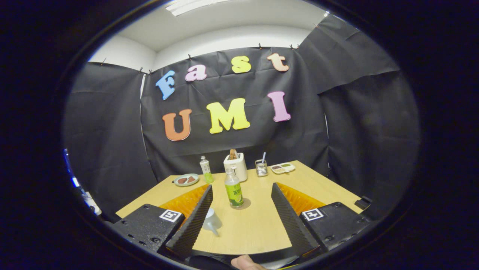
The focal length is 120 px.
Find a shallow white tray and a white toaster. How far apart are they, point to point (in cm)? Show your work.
Shallow white tray: pixel (283, 168), depth ≈ 73.9 cm
White toaster: pixel (236, 166), depth ≈ 68.4 cm
Difference across the image ≈ 30.6 cm
Depth difference = 73.9 − 68.4 = 5.5 cm
Straight-line distance = √(difference across the image² + depth difference²) = √(30.6² + 5.5²) = 31.1 cm
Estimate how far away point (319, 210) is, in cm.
6.3
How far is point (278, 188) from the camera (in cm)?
12.5
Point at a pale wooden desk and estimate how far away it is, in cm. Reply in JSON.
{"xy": [258, 224], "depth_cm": 29.6}
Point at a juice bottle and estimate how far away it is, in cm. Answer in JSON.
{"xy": [233, 191], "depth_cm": 42.1}
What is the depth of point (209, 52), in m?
0.971
